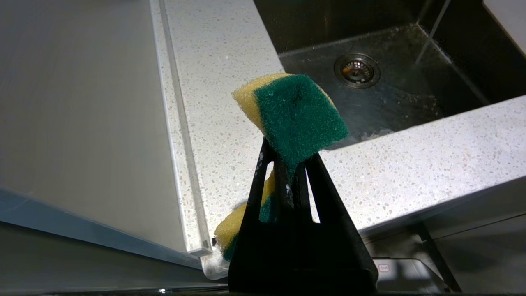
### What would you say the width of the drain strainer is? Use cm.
11.4 centimeters.

